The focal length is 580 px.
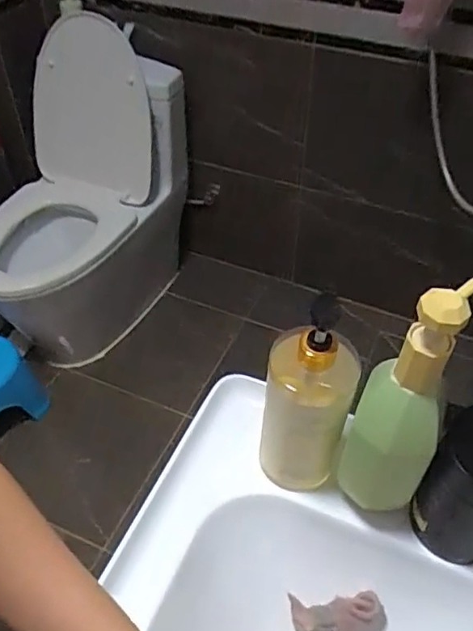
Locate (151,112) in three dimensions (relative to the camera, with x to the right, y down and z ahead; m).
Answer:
(-0.232, -0.556, 1.584)

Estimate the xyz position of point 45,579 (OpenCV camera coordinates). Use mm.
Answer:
(-127, 176, 386)

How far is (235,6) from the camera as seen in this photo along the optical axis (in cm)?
150.4

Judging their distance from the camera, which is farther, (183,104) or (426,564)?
(183,104)

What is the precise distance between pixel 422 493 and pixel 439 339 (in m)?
0.19

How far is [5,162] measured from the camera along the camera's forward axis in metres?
1.77

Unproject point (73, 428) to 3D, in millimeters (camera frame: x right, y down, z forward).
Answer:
(-485, 335, 1723)

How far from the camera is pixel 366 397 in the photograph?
0.47 m

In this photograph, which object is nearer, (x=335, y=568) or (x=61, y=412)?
(x=335, y=568)

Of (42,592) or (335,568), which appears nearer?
(42,592)

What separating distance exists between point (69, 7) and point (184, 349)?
3.468ft

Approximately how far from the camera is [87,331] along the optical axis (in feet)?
5.93

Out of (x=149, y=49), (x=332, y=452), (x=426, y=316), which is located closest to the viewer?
(x=426, y=316)

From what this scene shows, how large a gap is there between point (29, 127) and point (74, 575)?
161.2 centimetres

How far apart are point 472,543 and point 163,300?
1570mm

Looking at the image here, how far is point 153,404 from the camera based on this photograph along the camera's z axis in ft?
5.65

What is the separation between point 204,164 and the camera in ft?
6.24

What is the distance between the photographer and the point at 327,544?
1.886 ft

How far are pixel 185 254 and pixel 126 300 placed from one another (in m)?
0.34

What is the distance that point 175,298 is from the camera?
6.642 feet

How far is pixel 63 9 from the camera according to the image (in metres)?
1.61

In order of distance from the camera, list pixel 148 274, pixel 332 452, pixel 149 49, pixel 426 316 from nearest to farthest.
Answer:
1. pixel 426 316
2. pixel 332 452
3. pixel 149 49
4. pixel 148 274

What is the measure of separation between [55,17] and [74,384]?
1.05m
